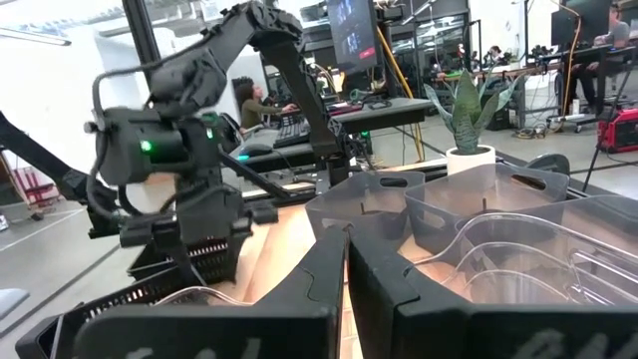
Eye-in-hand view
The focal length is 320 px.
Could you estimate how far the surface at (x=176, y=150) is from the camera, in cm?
35.0
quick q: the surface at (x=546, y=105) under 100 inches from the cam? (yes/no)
no
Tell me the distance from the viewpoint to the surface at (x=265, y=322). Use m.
0.035
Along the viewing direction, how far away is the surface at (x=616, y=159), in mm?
2877
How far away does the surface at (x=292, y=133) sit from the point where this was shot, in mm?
1203
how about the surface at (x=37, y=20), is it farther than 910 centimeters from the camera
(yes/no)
no
